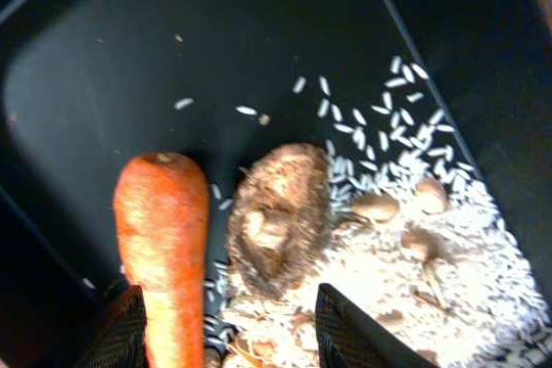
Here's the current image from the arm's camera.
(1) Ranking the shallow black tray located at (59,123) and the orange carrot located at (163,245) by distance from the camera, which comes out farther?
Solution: The shallow black tray
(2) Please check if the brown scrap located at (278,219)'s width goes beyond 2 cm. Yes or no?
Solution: Yes
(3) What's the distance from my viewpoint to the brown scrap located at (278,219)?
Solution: About 0.111 m
